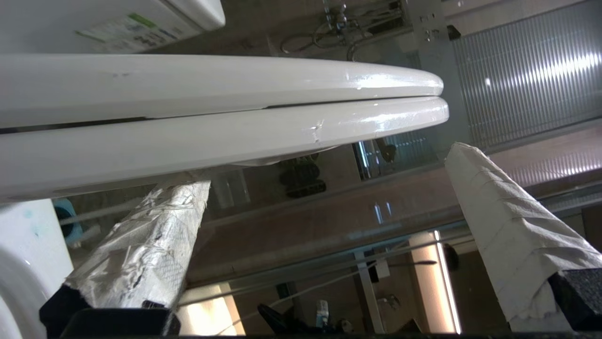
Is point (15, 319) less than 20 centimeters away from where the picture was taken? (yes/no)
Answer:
no
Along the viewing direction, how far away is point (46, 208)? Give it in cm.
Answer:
42.1 centimeters, roughly.
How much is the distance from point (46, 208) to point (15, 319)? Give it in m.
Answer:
They're about 0.141 meters apart.
